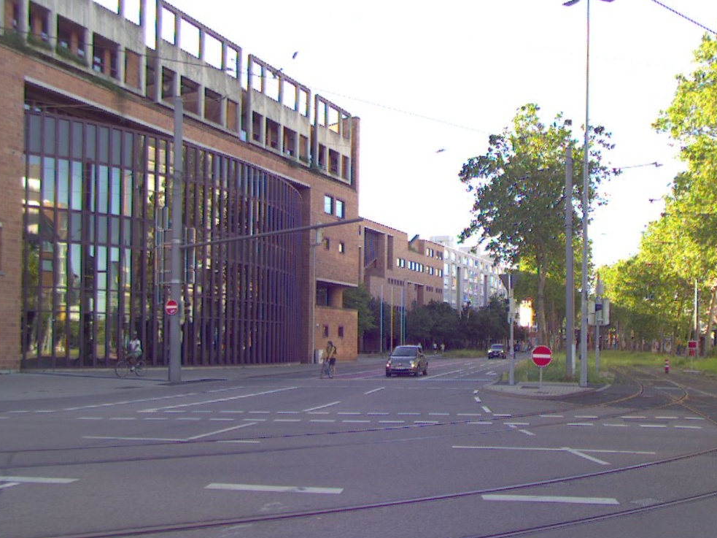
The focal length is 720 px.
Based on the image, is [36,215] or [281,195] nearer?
[36,215]

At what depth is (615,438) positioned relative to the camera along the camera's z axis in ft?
33.0

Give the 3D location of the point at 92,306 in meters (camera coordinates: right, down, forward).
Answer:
(-12.82, 1.78, 35.43)

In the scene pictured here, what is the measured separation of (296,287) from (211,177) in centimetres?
1317

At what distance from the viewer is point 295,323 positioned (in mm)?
51185

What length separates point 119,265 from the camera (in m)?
36.5

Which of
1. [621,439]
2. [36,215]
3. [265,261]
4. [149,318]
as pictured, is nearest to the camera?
[621,439]

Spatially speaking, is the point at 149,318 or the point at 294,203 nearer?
the point at 149,318

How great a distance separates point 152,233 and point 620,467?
33167mm

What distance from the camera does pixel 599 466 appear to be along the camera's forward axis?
780 cm

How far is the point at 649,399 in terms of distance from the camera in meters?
16.9

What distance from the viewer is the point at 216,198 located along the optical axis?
41584 mm

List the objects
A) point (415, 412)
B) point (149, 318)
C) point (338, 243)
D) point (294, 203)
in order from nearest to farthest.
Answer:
point (415, 412)
point (149, 318)
point (294, 203)
point (338, 243)

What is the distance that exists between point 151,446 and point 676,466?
6.23m

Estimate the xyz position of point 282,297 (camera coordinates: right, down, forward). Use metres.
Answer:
(-4.96, 1.86, 47.52)

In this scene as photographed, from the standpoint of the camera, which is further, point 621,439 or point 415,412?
point 415,412

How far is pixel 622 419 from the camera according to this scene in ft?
40.9

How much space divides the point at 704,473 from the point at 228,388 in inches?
607

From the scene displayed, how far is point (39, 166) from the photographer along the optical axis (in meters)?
34.7

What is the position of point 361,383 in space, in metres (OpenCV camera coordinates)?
(0.11, 3.52, 22.62)

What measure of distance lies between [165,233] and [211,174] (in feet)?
32.8

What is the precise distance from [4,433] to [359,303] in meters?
65.8

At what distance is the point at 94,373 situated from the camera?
93.9ft
